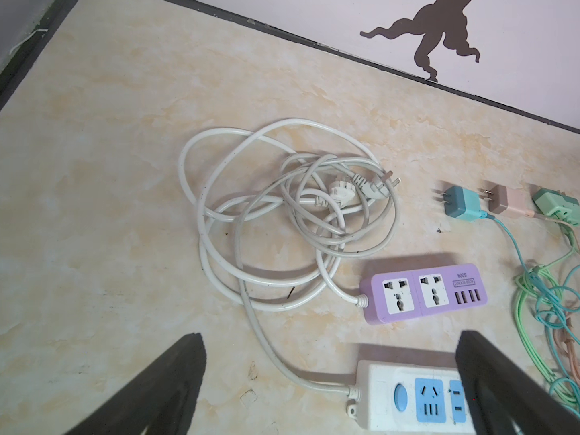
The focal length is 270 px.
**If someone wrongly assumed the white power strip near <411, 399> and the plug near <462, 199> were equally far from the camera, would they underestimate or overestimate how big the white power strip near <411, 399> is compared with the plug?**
overestimate

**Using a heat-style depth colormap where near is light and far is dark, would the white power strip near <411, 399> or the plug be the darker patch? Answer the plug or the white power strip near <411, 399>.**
the plug

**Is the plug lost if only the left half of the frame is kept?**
yes

